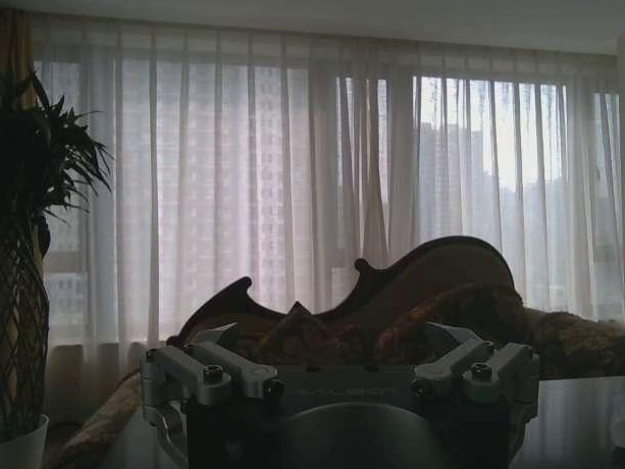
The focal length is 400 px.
The spot at (30, 19) lies at roughly 2.19 meters from the camera.
The range from the camera to the spot at (40, 113) is 1.44 meters.
The spot at (526, 7) appears at a camera distance of 2.06 meters.
From where the picture was taken, the spot at (288, 277) is about 2.47 meters away.
As the crow flies, the spot at (67, 121) to the spot at (429, 222) is 2.08 meters.
In the depth comparison of the spot at (67, 121) and the spot at (154, 177), the closer one is the spot at (67, 121).
